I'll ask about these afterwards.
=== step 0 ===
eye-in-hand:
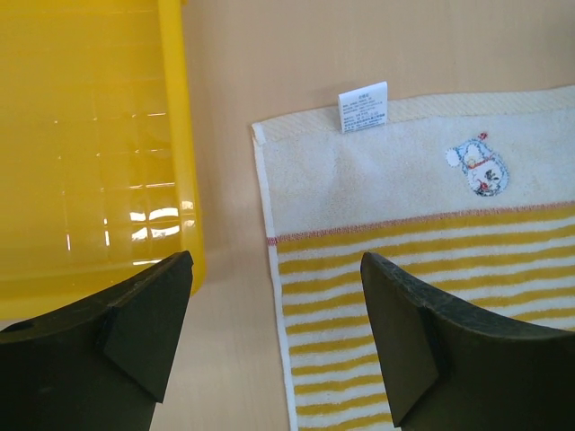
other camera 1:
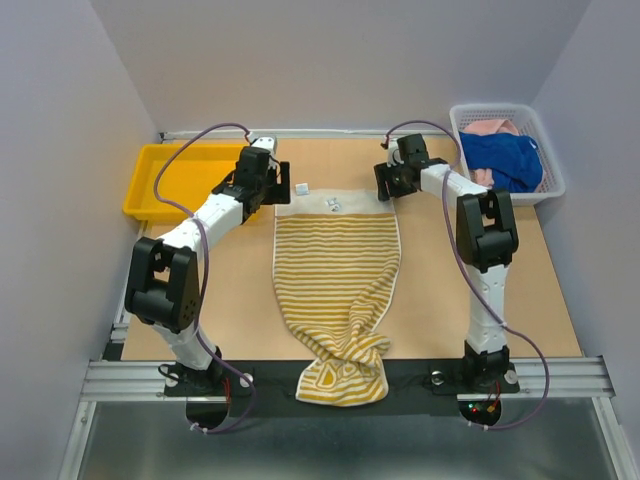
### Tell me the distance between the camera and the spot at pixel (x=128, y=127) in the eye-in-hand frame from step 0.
~25.8 cm

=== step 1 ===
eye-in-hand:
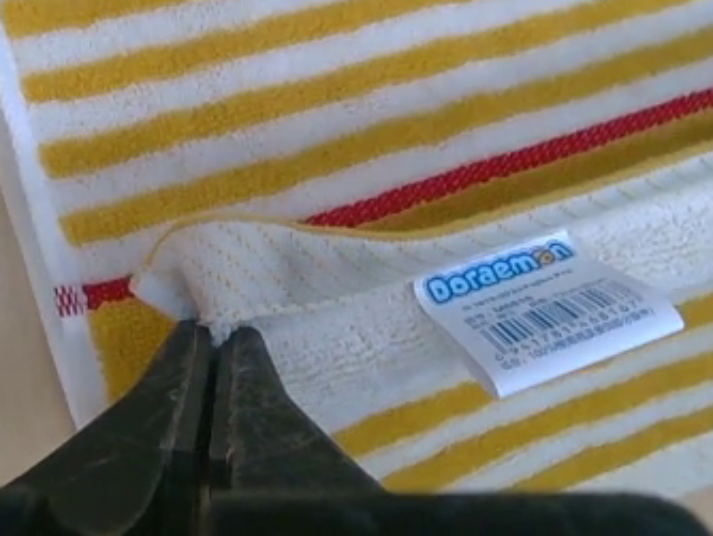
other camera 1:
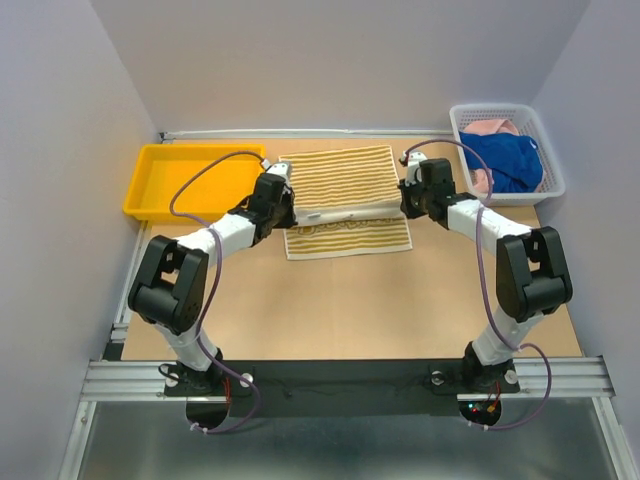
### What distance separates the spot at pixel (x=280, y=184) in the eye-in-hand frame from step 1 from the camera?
~20.1 cm

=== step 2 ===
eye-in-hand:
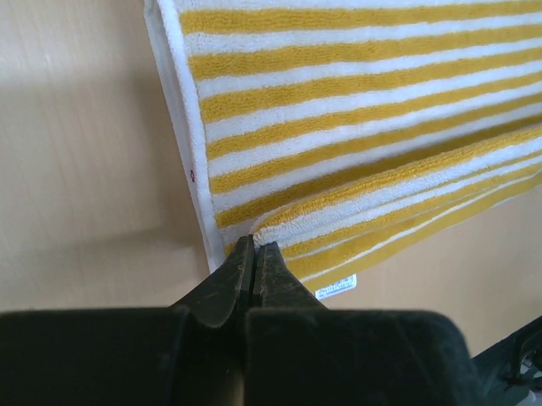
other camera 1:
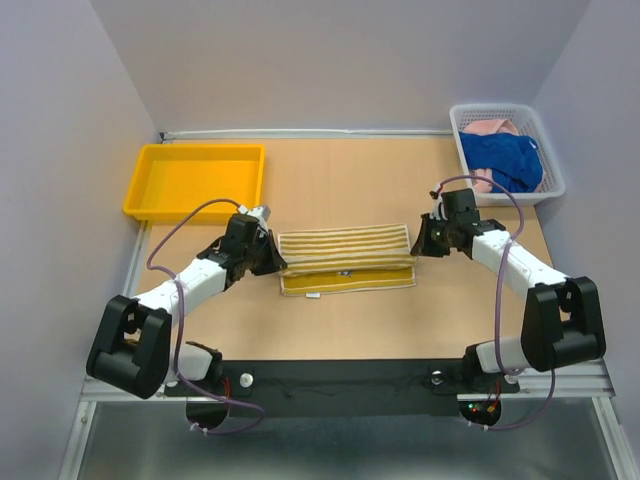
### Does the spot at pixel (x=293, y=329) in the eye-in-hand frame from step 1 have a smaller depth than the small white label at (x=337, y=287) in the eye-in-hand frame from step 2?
yes

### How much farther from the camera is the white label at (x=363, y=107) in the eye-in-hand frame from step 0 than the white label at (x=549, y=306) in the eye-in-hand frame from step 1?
8.6 cm

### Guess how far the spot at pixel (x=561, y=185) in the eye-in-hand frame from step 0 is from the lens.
~28.0 cm

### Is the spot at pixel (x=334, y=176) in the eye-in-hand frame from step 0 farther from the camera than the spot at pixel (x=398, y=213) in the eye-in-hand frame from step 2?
yes

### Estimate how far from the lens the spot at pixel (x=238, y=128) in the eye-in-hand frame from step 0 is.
~26.5 cm

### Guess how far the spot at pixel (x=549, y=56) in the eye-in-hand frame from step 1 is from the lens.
~22.4 cm

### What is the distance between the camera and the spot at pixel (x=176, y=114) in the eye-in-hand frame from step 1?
~19.2 cm

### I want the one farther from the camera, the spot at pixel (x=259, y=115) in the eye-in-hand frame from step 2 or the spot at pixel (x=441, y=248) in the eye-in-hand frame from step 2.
the spot at pixel (x=441, y=248) in the eye-in-hand frame from step 2

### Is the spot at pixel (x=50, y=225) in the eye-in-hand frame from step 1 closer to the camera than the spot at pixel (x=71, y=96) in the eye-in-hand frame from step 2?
no

